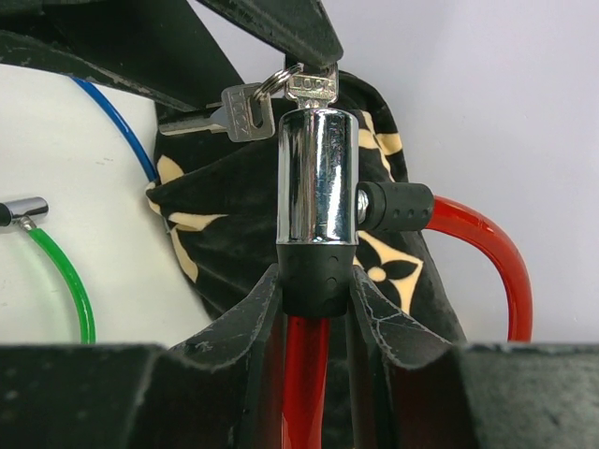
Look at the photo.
Find the distance between the spot at pixel (x=587, y=66) and the camera.
A) 143 mm
B) 74 mm
C) 276 mm
D) 532 mm
-> D
Find the distance between the spot at pixel (x=463, y=113) and the camera.
A) 602 mm
B) 865 mm
-> A
Find the distance between the spot at pixel (x=549, y=97) and the camera.
A) 373 mm
B) 555 mm
-> B
Find the distance between the spot at pixel (x=341, y=162) and the camera.
A) 116 mm
B) 66 mm
-> A
Find the distance between the spot at pixel (x=558, y=245) and the camera.
A) 572 mm
B) 349 mm
C) 936 mm
D) 213 mm
-> A
Find the distance between the spot at pixel (x=109, y=287) and the camera.
A) 203 mm
B) 443 mm
C) 137 mm
D) 300 mm
-> B
Please tell me the depth of the spot at pixel (x=471, y=287) as seen from the camera.
A) 436 mm
B) 625 mm
-> B
